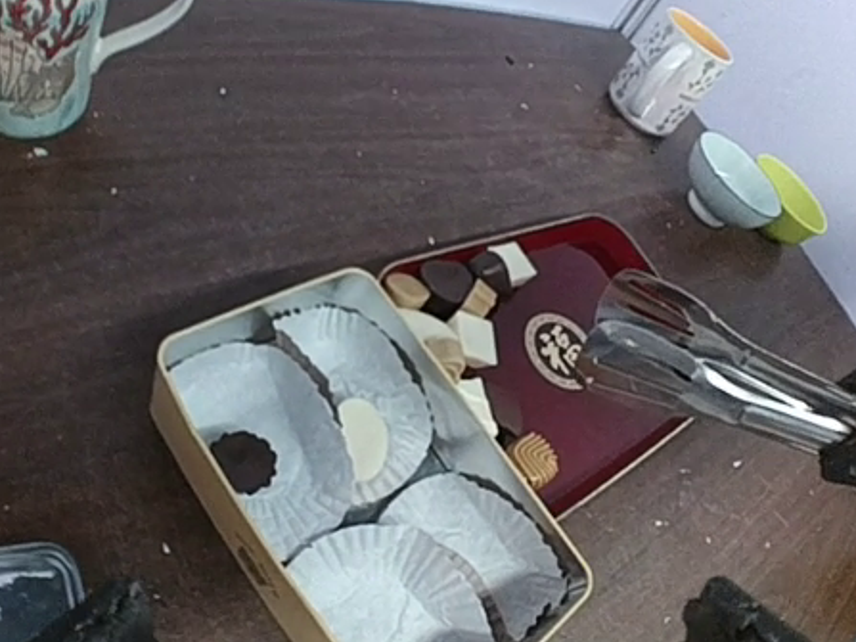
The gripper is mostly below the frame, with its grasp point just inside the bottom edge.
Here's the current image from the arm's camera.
Query: Would the gripper still be short of the patterned mug near (25,25) after advancing 0.13m in the direction it points?
Result: yes
Query: What distance is the chocolate near (242,453) from the robot's fingertips?
Result: 0.187m
Query: Can you see if the red tray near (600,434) is left of the fingertips?
Result: no
Query: Please state the horizontal and vertical adjustment that aligns the gripper's axis with the patterned mug near (25,25).
Result: left by 0.200m; up by 0.099m
Query: Determine if the end effector, advanced 0.45m along its pointing direction, would still be short of the red tray.
Result: no
